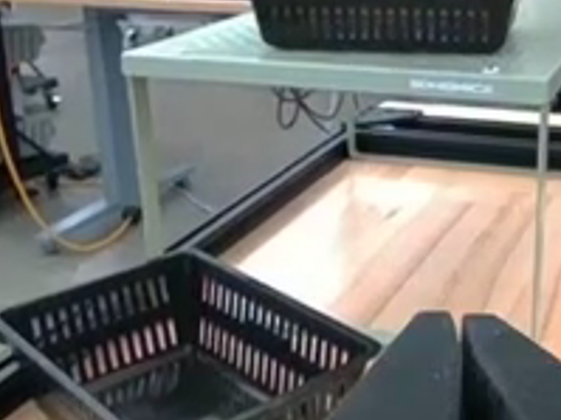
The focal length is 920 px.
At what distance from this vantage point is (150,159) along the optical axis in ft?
1.726

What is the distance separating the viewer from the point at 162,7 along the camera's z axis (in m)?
2.094

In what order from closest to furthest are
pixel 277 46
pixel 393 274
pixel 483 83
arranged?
pixel 483 83 < pixel 277 46 < pixel 393 274

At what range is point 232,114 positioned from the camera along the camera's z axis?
143.25 inches

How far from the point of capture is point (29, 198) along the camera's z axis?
117.40 inches

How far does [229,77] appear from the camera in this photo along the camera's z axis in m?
0.474

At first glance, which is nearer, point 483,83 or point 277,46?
point 483,83

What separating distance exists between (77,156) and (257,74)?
9.725 ft

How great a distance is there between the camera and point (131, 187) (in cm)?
295.4

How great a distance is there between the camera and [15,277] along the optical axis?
2.588 meters

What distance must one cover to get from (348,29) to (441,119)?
0.375 metres

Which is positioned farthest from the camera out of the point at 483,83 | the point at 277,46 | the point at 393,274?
the point at 393,274

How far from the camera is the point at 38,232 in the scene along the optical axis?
2872 millimetres

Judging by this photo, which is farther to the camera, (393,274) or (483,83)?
(393,274)

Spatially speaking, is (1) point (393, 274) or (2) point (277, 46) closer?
(2) point (277, 46)

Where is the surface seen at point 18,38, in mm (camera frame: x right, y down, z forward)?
(-820, -547, 2992)

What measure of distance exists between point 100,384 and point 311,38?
20.7cm

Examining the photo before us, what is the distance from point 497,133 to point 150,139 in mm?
380

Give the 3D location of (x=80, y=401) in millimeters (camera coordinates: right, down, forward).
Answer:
(-77, 75, 369)

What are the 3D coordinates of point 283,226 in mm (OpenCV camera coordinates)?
(4, 12, 666)

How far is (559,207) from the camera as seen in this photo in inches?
26.30

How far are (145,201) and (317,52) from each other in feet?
0.443

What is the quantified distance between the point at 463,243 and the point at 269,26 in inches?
8.72
